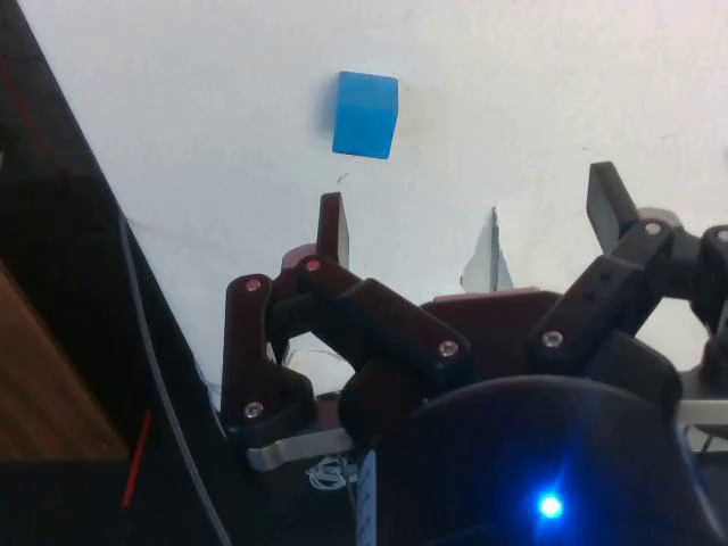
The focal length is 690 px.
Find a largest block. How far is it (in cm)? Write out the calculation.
Position in the image: (364, 114)
Endpoints: (361, 156), (370, 73)
Apparent span = √((370 − 361)² + (156 − 73)²) = 83 px
Real span ≈ 6.7 cm
Distance from the camera = focal length × real span / apparent span = 690 × 6.7 / 83 = 55.7 cm
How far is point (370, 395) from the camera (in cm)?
13.8
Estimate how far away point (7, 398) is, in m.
1.766
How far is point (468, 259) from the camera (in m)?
0.749
